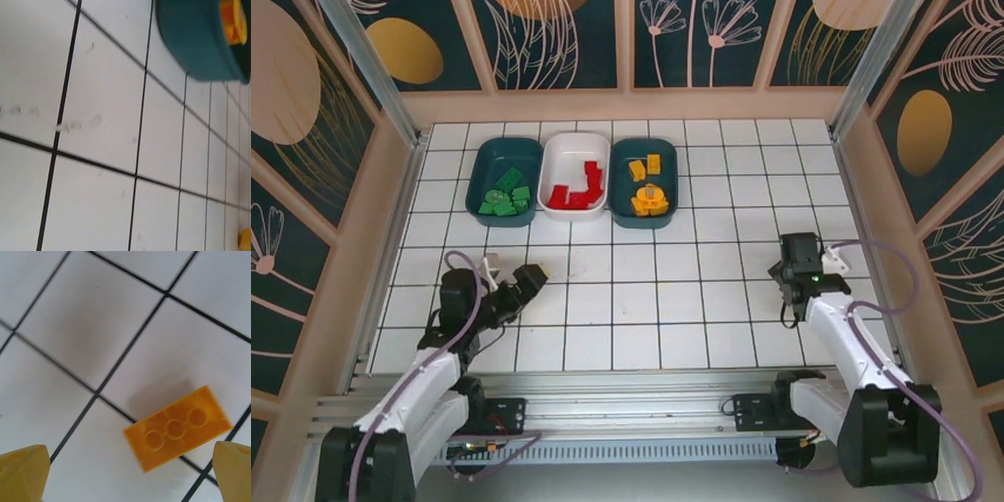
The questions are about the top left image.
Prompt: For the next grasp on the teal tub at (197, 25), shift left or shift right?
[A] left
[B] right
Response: B

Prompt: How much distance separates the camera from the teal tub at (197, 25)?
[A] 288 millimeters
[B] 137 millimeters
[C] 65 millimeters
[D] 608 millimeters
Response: A

